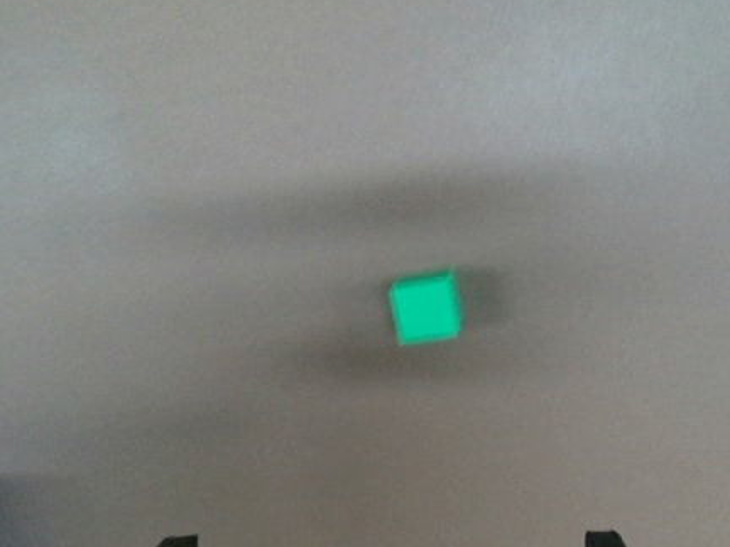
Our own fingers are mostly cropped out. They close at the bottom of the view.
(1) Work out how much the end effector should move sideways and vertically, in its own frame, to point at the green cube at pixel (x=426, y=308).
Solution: Right by 7 millimeters, up by 32 millimeters
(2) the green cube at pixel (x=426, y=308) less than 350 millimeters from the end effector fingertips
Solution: Yes
